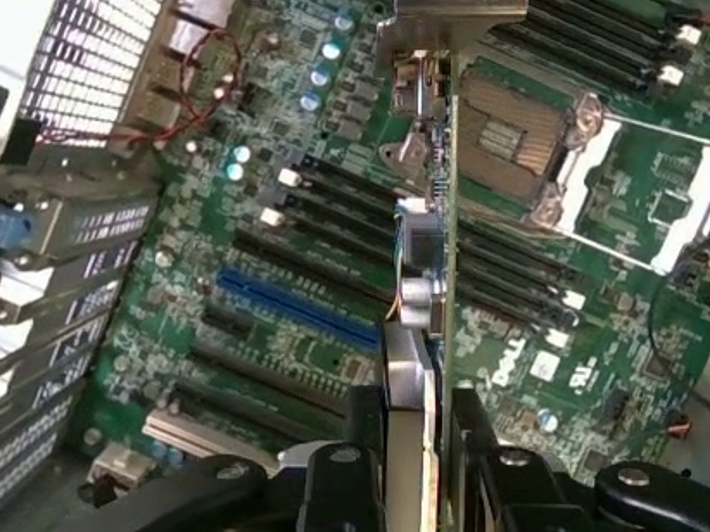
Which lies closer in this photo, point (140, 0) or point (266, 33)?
point (140, 0)

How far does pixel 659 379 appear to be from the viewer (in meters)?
0.344

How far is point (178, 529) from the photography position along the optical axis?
92mm

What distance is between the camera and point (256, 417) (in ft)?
1.135

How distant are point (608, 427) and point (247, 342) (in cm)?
18.8

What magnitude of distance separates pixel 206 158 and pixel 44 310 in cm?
11.3

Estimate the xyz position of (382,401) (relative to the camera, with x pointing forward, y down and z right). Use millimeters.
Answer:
(144, 28, 6)

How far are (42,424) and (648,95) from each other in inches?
12.57

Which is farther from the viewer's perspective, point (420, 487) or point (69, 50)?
point (69, 50)

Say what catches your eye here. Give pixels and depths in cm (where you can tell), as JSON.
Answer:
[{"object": "processor socket", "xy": [510, 137], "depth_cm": 32.8}, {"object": "red wires", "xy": [201, 80]}]

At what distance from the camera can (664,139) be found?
1.071 ft

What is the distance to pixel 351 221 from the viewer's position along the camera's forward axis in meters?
0.334

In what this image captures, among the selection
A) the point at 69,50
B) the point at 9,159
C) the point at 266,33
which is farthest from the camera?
the point at 266,33

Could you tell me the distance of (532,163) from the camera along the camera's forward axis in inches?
12.92

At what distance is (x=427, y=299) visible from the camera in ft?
0.505

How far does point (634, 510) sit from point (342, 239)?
246 mm

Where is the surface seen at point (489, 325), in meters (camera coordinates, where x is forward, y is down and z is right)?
(0.342, 0.029, 0.067)

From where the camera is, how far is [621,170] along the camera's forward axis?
32.9cm
